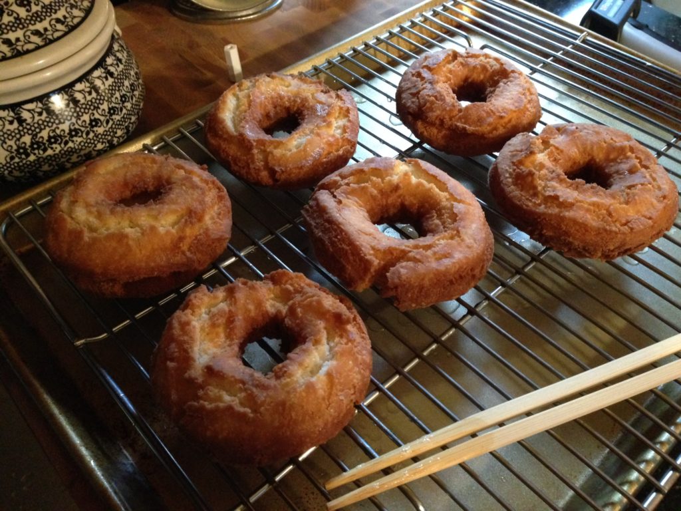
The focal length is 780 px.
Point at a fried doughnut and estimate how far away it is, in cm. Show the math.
Location: (251, 393)
Edge pixels: (153, 385), (370, 350)
Apparent size = sqrt((370 - 153)**2 + (385 - 350)**2) = 220 px
Real size ~ 8.8 cm
Depth = focal length * real size / apparent size = 780 * 8.8 / 220 = 31.2 cm
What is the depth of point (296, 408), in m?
0.30
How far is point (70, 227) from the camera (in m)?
0.35
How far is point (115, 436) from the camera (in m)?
0.33
